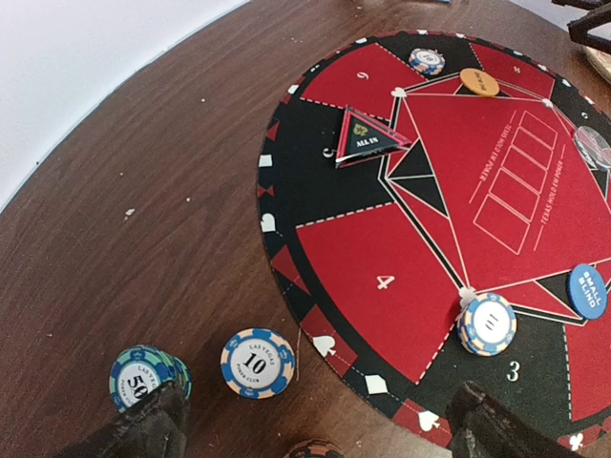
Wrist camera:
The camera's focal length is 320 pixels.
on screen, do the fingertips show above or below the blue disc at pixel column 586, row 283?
The fingertips appear below the blue disc at pixel column 586, row 283 in the image.

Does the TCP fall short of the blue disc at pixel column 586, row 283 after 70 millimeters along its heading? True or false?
true

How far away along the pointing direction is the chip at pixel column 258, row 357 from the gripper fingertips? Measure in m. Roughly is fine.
It's 0.06 meters.

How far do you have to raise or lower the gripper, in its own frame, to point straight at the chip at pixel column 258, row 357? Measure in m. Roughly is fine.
It's 0.04 meters down in the gripper's frame.

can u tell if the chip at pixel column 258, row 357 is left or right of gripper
It's left for the chip at pixel column 258, row 357.

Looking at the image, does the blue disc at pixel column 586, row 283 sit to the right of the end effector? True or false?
true

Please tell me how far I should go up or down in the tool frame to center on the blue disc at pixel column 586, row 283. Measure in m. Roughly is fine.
It's 0.03 meters down in the gripper's frame.

